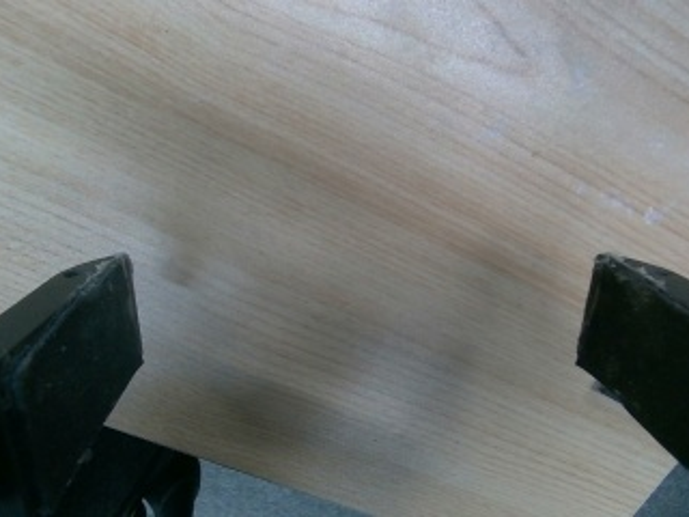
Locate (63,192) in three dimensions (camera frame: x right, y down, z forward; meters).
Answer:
(-0.062, -0.015, 0.102)

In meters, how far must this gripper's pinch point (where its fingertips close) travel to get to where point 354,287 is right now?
0.004

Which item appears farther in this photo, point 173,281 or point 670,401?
point 173,281

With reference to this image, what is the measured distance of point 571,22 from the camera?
0.099 metres

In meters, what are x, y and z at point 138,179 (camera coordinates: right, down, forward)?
(-0.046, -0.017, 0.102)

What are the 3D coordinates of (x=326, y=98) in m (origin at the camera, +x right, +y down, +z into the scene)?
(-0.004, -0.034, 0.100)

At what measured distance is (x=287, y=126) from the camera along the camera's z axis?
0.332 ft

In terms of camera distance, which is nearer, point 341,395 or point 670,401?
point 670,401

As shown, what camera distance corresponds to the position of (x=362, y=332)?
4.65 inches

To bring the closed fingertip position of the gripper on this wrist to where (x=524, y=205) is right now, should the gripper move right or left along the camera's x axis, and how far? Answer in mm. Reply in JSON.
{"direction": "right", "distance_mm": 36}

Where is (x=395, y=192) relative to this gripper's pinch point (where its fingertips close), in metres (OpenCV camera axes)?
(0.006, -0.021, -0.005)

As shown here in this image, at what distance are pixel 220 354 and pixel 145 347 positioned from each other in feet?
0.061

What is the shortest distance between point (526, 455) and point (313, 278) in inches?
3.22

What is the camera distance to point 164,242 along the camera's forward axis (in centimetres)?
10.7

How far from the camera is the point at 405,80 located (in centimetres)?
10.0

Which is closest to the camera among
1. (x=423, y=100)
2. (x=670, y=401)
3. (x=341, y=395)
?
(x=670, y=401)

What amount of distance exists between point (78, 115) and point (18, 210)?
26 millimetres

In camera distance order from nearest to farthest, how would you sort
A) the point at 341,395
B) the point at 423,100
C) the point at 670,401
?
the point at 670,401
the point at 423,100
the point at 341,395

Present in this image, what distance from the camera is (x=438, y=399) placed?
4.97 inches

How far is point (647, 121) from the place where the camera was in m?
0.107

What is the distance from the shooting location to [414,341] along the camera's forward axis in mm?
120

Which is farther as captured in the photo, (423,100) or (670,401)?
(423,100)

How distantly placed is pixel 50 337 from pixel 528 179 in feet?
0.325

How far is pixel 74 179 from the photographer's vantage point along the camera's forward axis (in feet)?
0.332

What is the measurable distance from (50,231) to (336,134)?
6.9 cm

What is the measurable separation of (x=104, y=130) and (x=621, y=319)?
0.107m

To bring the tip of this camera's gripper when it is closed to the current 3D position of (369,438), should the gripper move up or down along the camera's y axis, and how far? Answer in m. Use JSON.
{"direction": "down", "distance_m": 0.043}
